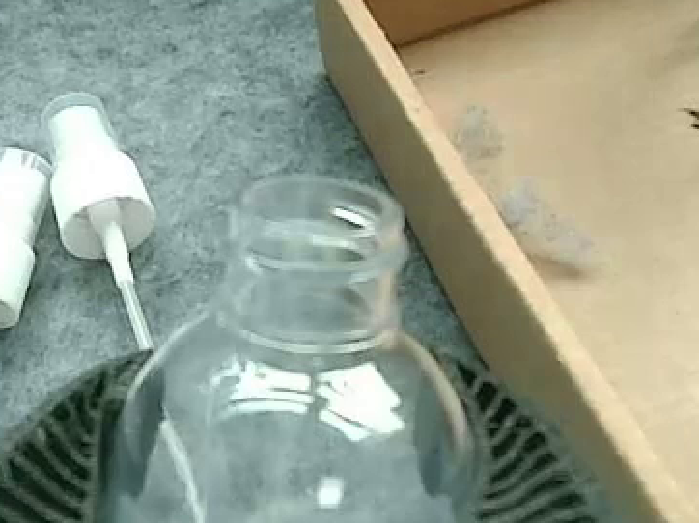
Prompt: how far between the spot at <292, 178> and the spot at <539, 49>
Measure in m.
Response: Estimated: 0.080 meters.

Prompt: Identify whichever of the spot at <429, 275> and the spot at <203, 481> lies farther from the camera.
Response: It's the spot at <429, 275>.

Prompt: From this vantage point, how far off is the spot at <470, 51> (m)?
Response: The spot at <470, 51> sits about 0.244 meters away.

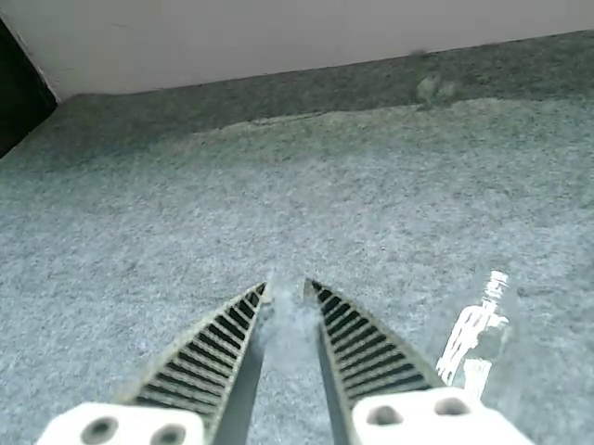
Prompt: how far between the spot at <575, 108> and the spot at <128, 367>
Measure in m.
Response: Estimated: 0.346 meters.

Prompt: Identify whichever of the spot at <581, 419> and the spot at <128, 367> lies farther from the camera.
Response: It's the spot at <128, 367>.

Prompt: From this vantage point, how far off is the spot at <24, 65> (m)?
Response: The spot at <24, 65> sits about 0.511 meters away.

